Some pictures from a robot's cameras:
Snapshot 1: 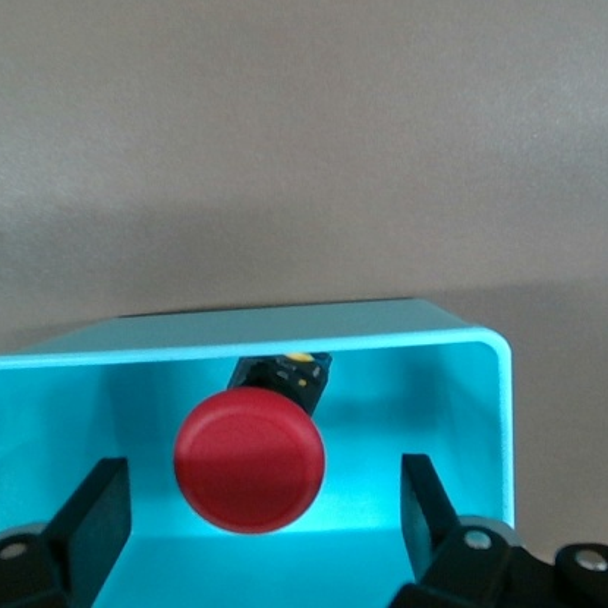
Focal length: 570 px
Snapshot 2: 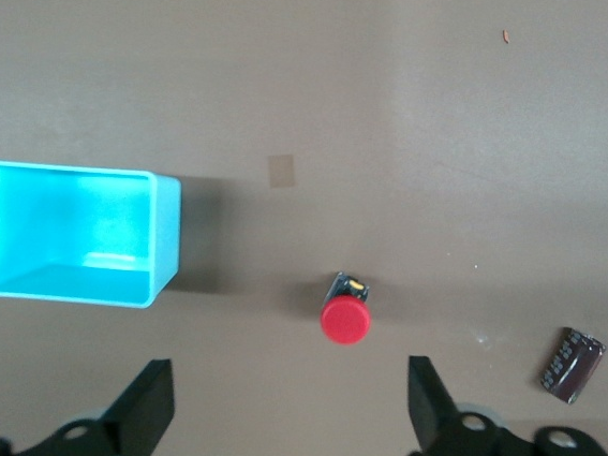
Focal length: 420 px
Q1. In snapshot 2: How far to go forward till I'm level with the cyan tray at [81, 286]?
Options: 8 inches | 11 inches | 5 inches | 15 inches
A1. 8 inches

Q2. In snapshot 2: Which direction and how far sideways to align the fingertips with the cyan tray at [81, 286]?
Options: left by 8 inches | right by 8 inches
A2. left by 8 inches

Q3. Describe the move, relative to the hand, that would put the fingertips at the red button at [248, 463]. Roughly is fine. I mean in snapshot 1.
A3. Left by 0 inches, then up by 1 inch, then back by 1 inch

